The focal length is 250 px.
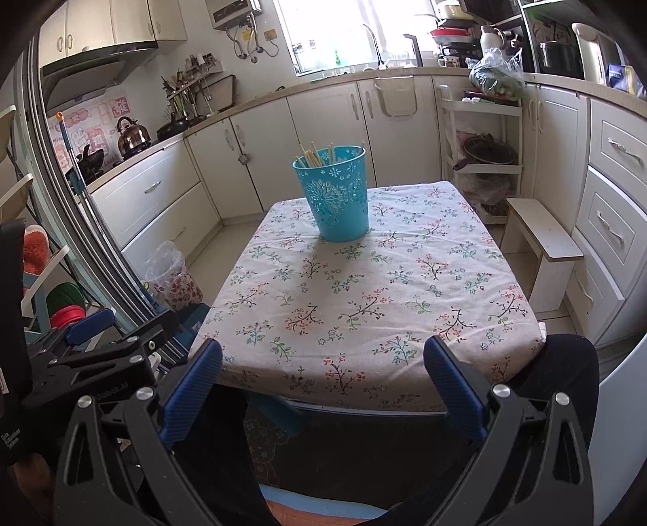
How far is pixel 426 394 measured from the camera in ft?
0.779

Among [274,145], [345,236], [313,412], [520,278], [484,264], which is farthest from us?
[274,145]

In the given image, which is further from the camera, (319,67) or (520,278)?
(319,67)

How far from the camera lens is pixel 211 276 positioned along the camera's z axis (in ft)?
4.226

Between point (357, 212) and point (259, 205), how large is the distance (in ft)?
4.116

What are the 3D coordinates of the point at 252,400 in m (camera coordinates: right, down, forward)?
(-0.143, 0.258, 0.435)

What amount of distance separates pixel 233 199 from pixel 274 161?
1.406 feet

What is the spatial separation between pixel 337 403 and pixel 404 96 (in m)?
1.144

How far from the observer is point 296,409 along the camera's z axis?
1.924ft

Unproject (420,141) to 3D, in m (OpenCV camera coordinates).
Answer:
(0.490, -0.660, 1.072)

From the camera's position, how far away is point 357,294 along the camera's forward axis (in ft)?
1.190

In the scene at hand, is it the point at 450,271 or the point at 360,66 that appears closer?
the point at 450,271

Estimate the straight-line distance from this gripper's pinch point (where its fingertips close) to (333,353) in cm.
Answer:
17.6

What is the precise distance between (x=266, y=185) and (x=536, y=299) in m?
1.497

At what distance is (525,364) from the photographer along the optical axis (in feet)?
0.681

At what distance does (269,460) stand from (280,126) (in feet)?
4.804

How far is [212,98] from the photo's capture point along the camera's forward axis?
4.654 ft

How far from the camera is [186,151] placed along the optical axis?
1.312m

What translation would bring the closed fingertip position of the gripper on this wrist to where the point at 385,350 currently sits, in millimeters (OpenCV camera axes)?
(72, 57, 148)

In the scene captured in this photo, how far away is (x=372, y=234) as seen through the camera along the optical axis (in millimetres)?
477

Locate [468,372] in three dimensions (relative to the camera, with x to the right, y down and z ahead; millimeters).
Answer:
(57, 40, 81)

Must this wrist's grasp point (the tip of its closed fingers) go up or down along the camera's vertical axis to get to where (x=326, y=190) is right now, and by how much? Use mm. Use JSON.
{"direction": "up", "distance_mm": 171}

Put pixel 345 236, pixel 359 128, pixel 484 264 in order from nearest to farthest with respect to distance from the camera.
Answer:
pixel 484 264 < pixel 345 236 < pixel 359 128

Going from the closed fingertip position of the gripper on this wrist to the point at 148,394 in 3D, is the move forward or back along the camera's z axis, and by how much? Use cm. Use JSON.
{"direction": "back", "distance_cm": 6.6}

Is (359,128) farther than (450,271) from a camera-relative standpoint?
Yes

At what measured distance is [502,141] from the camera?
2.934 feet

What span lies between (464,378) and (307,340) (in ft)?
0.843
